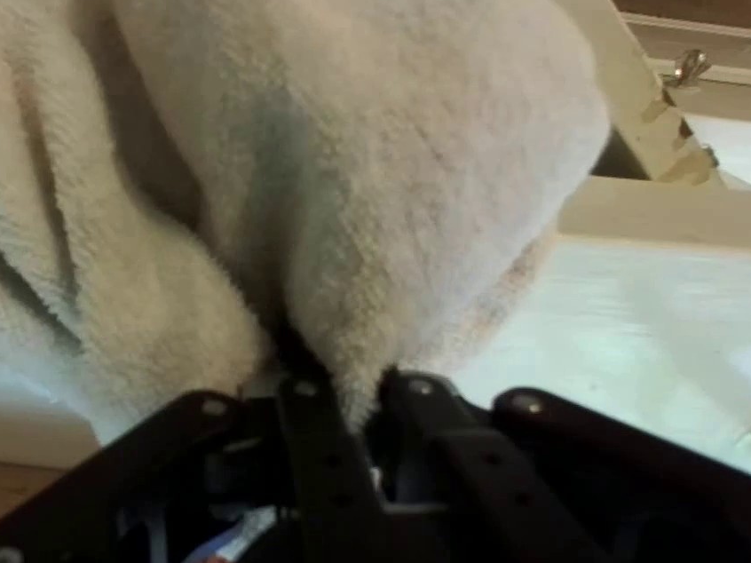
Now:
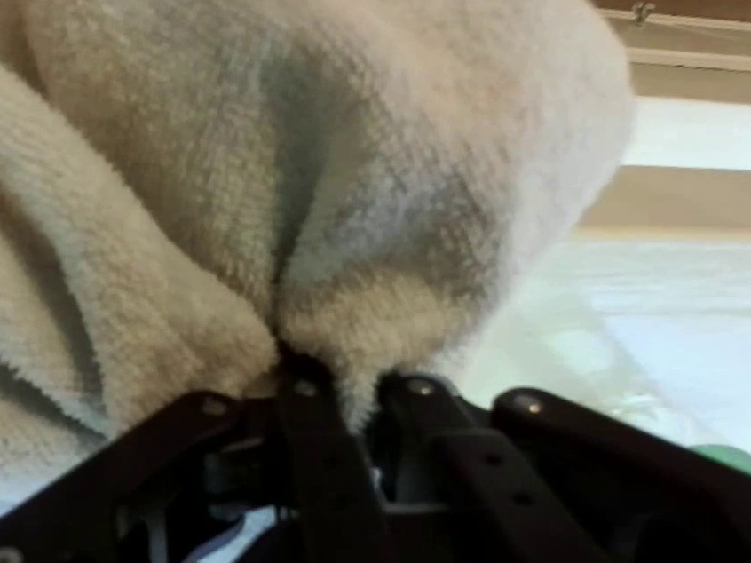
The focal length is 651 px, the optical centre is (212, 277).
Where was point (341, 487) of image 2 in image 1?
on the gripper
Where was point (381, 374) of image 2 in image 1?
moved
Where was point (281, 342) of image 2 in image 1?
moved
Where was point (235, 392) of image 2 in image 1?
moved
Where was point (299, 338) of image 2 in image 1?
moved
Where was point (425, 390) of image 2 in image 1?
on the gripper
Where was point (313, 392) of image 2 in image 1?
on the gripper
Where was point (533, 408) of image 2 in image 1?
on the gripper
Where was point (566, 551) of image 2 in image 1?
on the gripper
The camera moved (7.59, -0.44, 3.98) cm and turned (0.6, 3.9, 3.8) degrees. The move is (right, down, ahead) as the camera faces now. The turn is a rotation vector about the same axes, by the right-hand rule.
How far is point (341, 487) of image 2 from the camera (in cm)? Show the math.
Same point in image 1: it moves with the camera, so can't triangulate
Estimated depth ≈ 9.2 cm
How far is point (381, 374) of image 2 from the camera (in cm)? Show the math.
Same point in image 1: it moved, so can't triangulate
Estimated depth ≈ 12.3 cm
